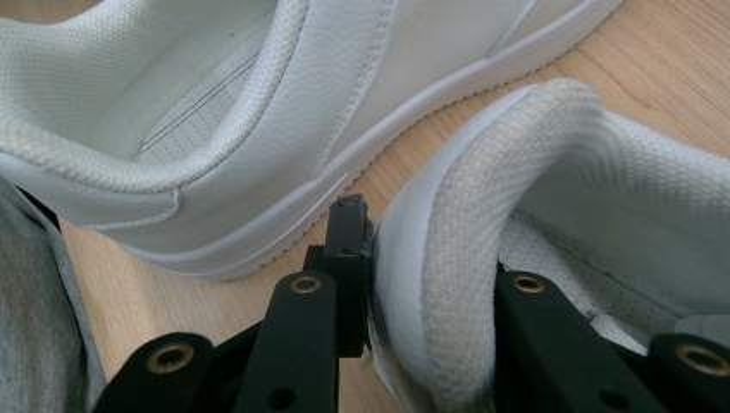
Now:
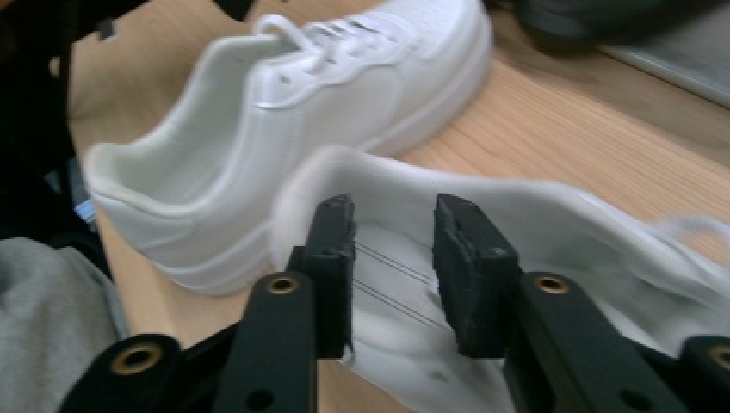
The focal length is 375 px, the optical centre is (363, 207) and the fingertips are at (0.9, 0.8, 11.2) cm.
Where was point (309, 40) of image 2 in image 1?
out of view
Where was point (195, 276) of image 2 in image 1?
[192, 262]
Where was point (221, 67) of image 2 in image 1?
out of view
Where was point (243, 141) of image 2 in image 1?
[279, 49]
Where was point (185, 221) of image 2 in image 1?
[163, 196]
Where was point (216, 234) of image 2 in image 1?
[222, 208]
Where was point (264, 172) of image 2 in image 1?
[312, 112]
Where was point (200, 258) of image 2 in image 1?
[199, 240]
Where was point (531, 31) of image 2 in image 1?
out of view
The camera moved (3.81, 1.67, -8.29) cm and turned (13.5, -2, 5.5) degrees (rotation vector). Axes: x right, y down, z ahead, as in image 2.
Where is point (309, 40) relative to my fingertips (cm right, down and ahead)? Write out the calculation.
In image 1: out of view, so can't triangulate
Depth by eye ≈ 20.0 cm
Right of the camera = (x - centre x) × depth / focal length = (309 - 363) × 20.0 / 375 = -2.9 cm
Down from the camera = (y - centre y) × depth / focal length = (40 - 207) × 20.0 / 375 = -8.9 cm
Offset = (right, down, depth) - fingertips = (-2.9, -8.9, 20.0) - (0.9, 0.8, 11.2) = (-3.8, -9.7, 8.8) cm
Between the fingers? no
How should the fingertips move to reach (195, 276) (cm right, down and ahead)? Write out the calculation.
In image 1: (192, 262)
Lens distortion: small
With the camera's turn undone = (192, 262) rotated by (-13.5, 2, -5.5) degrees = (207, 373)
Disparity in y = 373 - 276 = 97 px
Pixels from centre = 373 - 207 = 166 px
Depth = (focal length × move down - pixels from centre × move ahead) / disparity = (375 × 1.67 - 166 × (-8.29)) / 97 = (626.25 - (-1376.14)) / 97 = 2002.39 / 97 = 20.6 cm
Right of the camera = (x - centre x) × depth / focal length = (195 - 363) × 20.6 / 375 = -9.2 cm
Down from the camera = (y - centre y) × depth / focal length = (276 - 207) × 20.6 / 375 = 3.8 cm
Offset = (right, down, depth) - fingertips = (-9.2, 3.8, 20.6) - (0.9, 0.8, 11.2) = (-10.1, 3.0, 9.4) cm
Between the fingers? no
